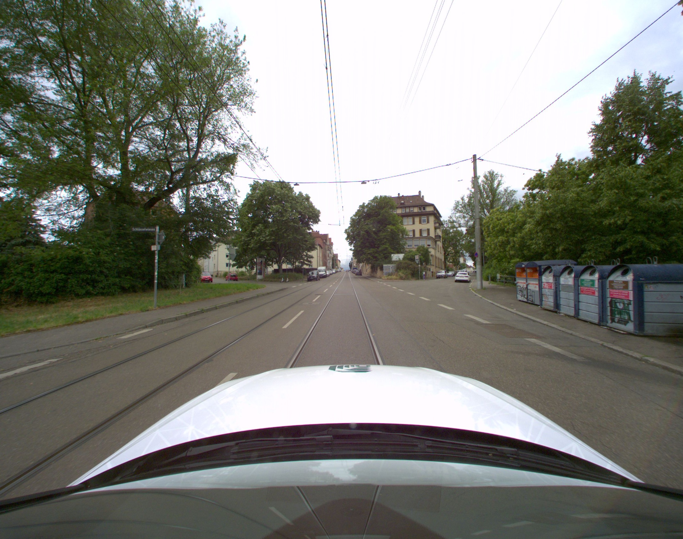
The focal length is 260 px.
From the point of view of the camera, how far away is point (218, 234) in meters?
18.4

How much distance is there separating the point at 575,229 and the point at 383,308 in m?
9.61

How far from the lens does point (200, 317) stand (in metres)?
8.97

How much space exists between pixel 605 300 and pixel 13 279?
21.3 meters

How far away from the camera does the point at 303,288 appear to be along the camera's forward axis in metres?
22.9

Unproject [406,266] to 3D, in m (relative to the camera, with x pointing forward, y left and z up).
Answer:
(43.12, -10.11, 0.29)

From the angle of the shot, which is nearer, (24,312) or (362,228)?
(24,312)

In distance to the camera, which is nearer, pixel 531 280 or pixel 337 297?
pixel 531 280

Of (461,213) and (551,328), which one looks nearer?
(551,328)

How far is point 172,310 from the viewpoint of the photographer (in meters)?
9.48

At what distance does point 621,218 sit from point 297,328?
1249 cm

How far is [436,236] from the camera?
6569 cm

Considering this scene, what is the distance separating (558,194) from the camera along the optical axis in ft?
38.1

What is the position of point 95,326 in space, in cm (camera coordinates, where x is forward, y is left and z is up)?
(717, 703, -161)

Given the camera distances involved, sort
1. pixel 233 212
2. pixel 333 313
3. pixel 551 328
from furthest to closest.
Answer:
pixel 233 212, pixel 333 313, pixel 551 328

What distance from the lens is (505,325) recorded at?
7.54 m

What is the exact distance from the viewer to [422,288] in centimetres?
2259

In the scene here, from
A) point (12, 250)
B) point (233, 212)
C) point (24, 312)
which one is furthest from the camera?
point (12, 250)

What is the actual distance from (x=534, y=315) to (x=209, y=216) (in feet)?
56.6

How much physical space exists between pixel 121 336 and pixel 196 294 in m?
7.84

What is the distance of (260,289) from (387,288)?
1081 cm

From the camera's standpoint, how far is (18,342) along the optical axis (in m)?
5.92

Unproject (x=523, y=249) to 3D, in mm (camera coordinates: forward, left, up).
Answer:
(17256, -11958, 1205)
